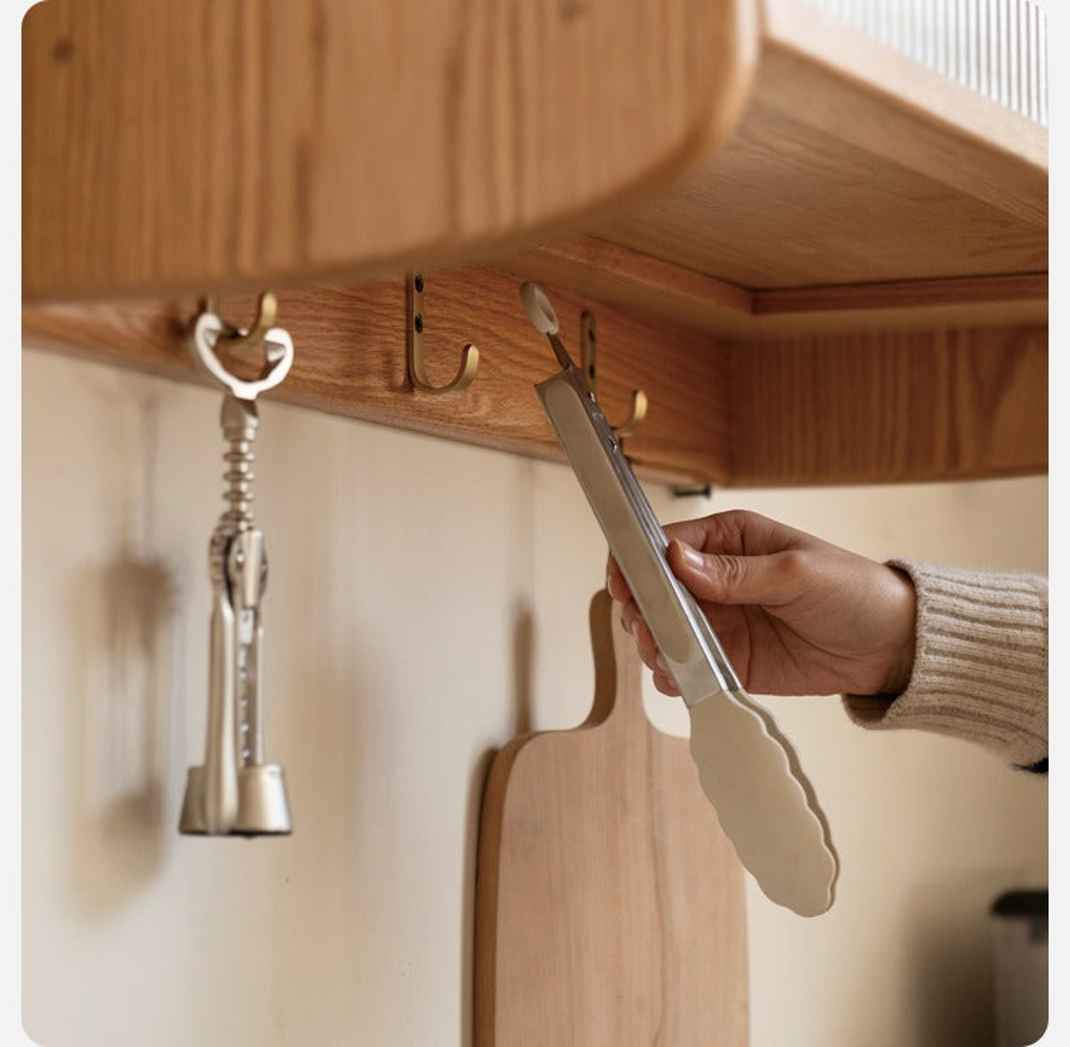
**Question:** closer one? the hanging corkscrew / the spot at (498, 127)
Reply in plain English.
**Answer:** From the camera's viewpoint, the closer of the hanging corkscrew and the spot at (498, 127) is the spot at (498, 127).

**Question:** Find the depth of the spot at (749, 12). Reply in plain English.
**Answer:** The distance between the lens and the spot at (749, 12) is 65.2 cm.

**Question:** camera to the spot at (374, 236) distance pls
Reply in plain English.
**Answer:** The depth of the spot at (374, 236) is 66.9 cm.

